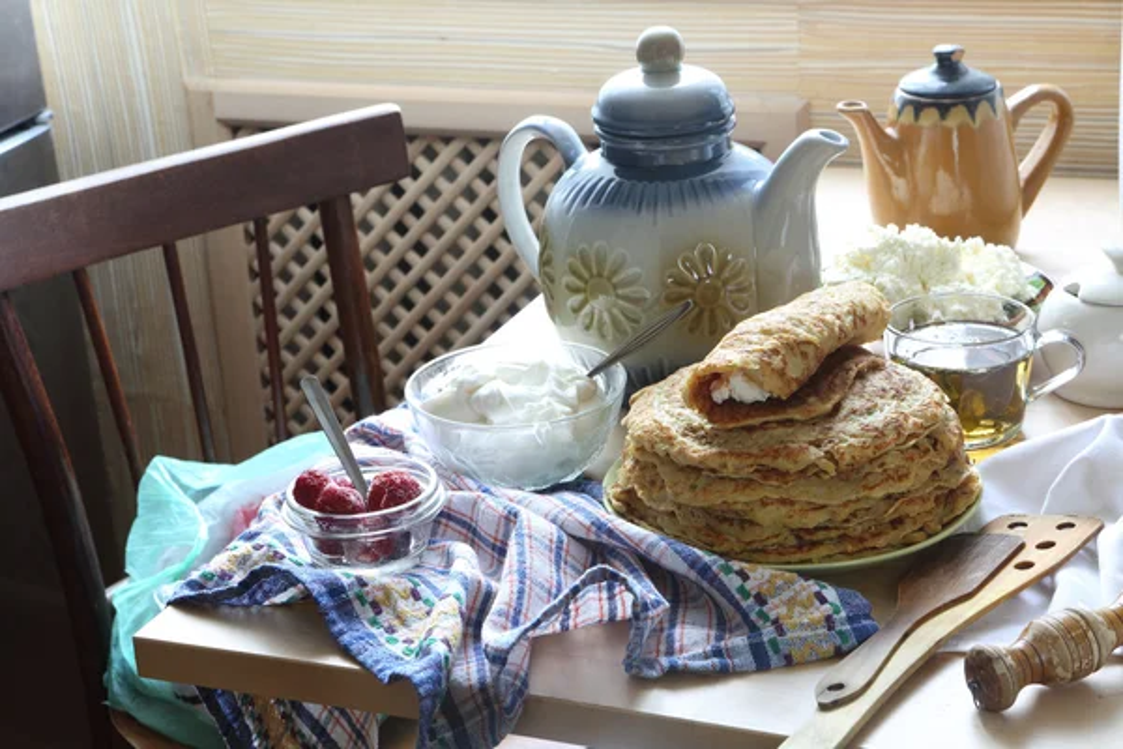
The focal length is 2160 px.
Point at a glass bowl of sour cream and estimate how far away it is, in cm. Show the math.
Pixel: (517, 411)
Edge pixels: (412, 412), (618, 411)
Size in the image = sqrt((618 - 412)^2 + (412 - 411)^2) = 206 px
Physical size: about 13.1 cm
Distance = focal length * physical size / size in the image = 2160 * 13.1 / 206 = 137.4 cm
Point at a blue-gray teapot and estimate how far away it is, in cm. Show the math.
Pixel: (667, 214)
Edge pixels: (513, 240), (843, 150)
Size in the image = sqrt((843 - 513)^2 + (240 - 150)^2) = 342 px
Physical size: about 22.9 cm
Distance = focal length * physical size / size in the image = 2160 * 22.9 / 342 = 144.6 cm
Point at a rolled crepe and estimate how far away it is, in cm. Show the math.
Pixel: (783, 351)
Edge pixels: (691, 405), (880, 293)
Size in the image = sqrt((880 - 691)^2 + (405 - 293)^2) = 220 px
Physical size: about 13.0 cm
Distance = focal length * physical size / size in the image = 2160 * 13.0 / 220 = 127.6 cm
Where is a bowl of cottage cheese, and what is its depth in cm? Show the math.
Pixel: (934, 266)
Edge pixels: (835, 257), (1050, 283)
Size in the image = sqrt((1050 - 835)^2 + (283 - 257)^2) = 217 px
Physical size: about 15.5 cm
Distance = focal length * physical size / size in the image = 2160 * 15.5 / 217 = 154.3 cm
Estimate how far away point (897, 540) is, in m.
1.258
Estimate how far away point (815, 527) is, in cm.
126.1
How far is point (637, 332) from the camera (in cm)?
146.3
